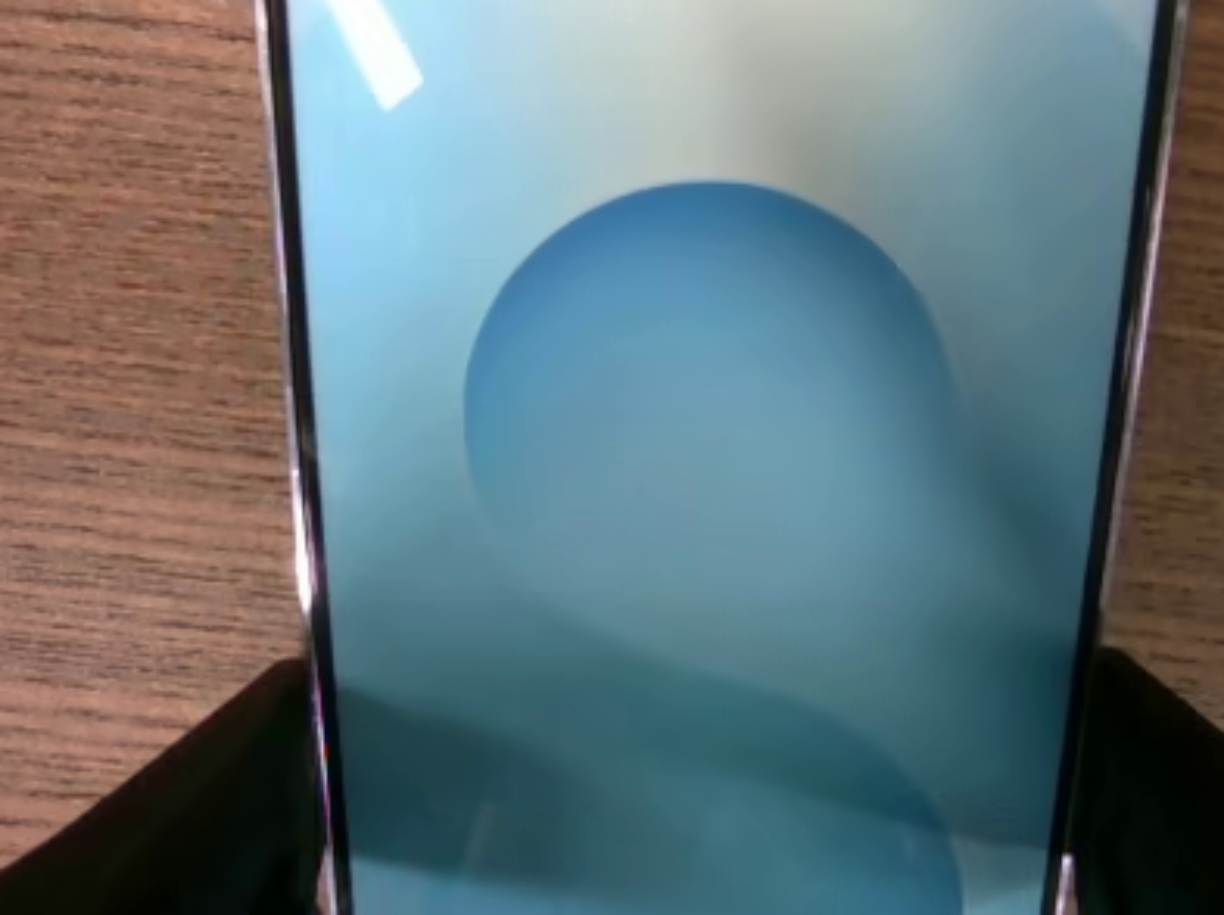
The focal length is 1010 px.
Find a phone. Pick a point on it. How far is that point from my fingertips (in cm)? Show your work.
Where the fingertips would meet: at (689, 714), depth ≈ 9.5 cm
Phone: at (721, 85), depth ≈ 7.3 cm
Ahead = object depth - fingertip depth = 7.3 - 9.5 = -2.2 cm
Right of the fingertips ≈ 0.2 cm
Down from the fingertips ≈ -5.3 cm
Distance = √(ahead² + right² + down²) = √((-2.2)² + 0.2² + (-5.3)²) = 5.7 cm
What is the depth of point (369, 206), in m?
0.075
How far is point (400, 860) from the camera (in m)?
0.088
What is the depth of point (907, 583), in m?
0.082
